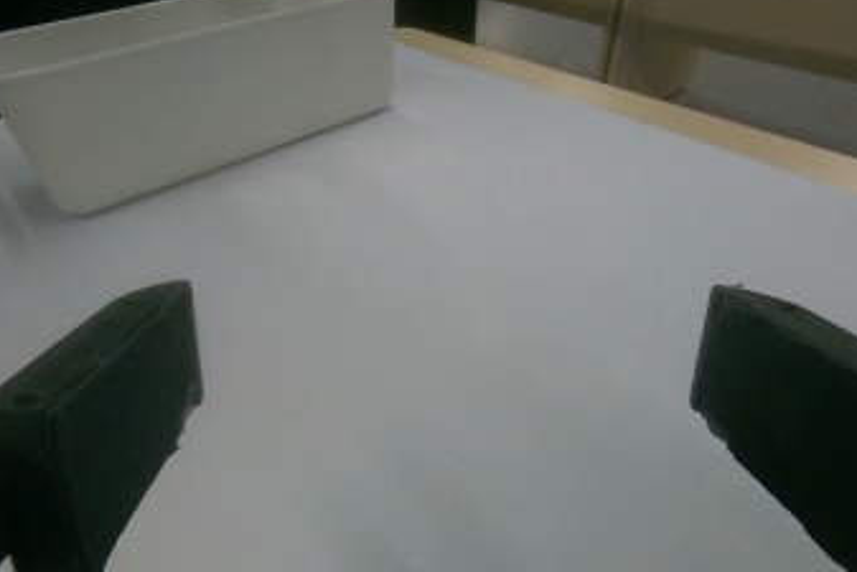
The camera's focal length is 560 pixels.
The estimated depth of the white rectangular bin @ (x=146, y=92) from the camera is 33.2 centimeters.
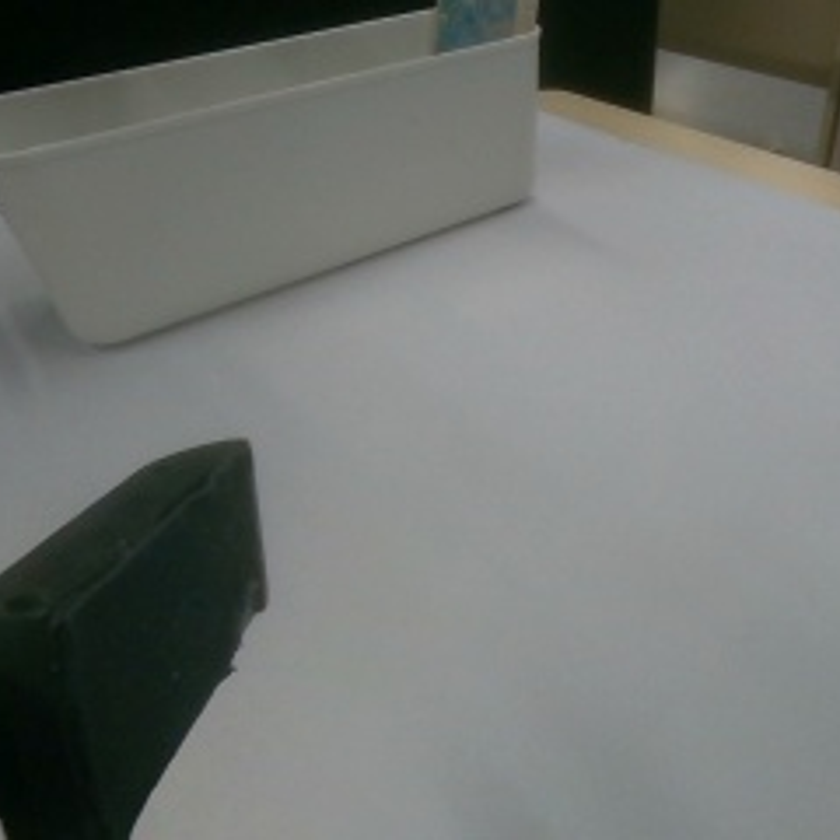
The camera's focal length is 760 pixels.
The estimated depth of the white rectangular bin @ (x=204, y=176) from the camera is 33.5 centimeters.
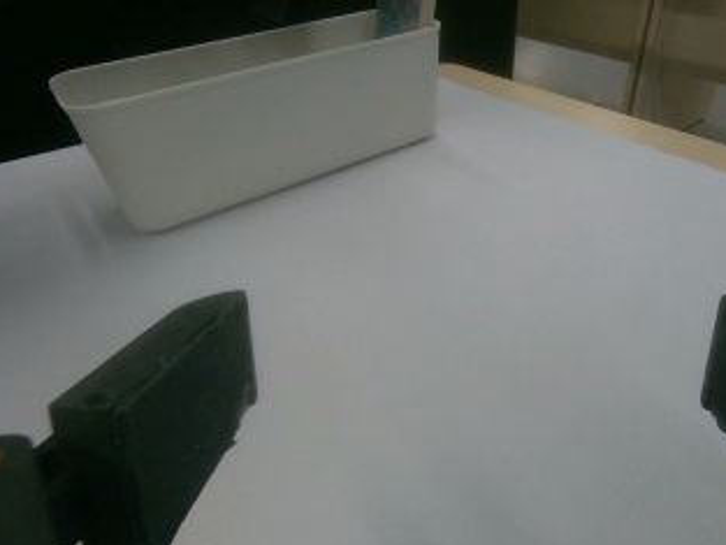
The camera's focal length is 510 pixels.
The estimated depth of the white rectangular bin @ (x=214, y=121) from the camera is 33.5 centimeters.
